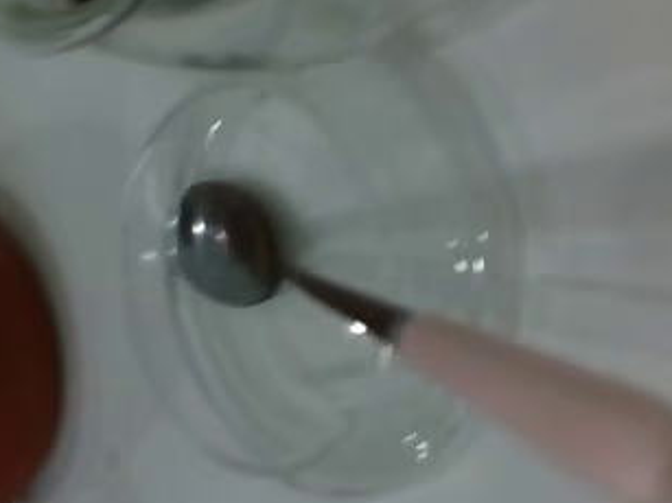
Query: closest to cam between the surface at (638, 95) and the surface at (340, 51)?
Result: The surface at (638, 95) is closest.
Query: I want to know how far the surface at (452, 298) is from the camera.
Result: It's roughly 24.5 centimeters from the lens.
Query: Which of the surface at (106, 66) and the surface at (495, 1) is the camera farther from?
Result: The surface at (106, 66) is farther.
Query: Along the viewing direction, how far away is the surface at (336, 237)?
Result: Depth: 26.3 centimeters.
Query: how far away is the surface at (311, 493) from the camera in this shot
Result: The surface at (311, 493) sits about 27.6 centimeters away.
